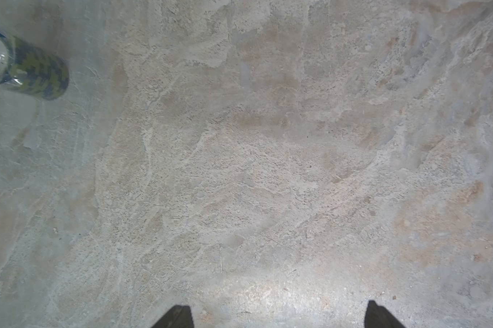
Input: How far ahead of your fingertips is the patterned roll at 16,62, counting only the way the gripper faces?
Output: 126 millimeters
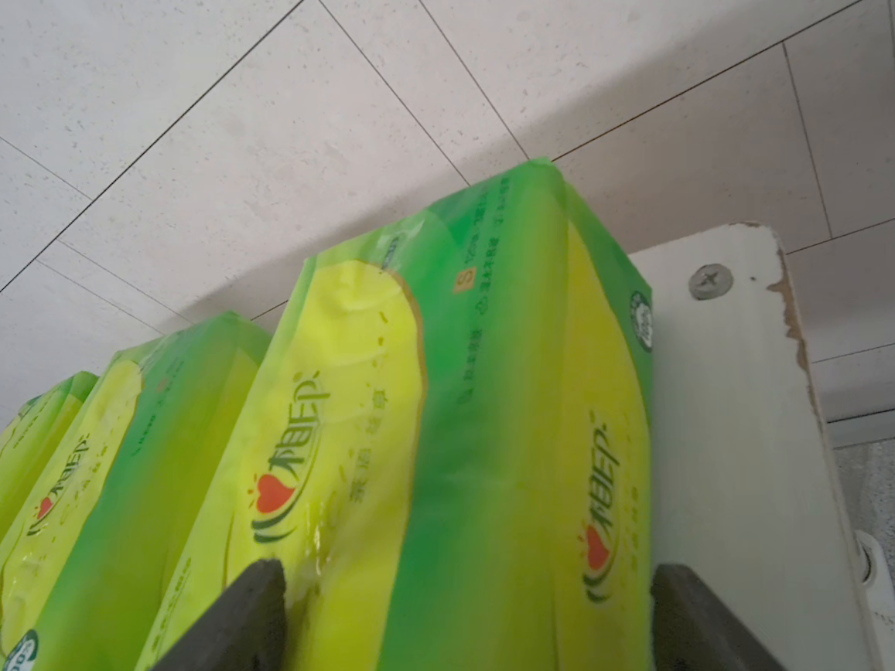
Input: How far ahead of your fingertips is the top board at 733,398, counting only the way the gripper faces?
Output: 45 millimeters
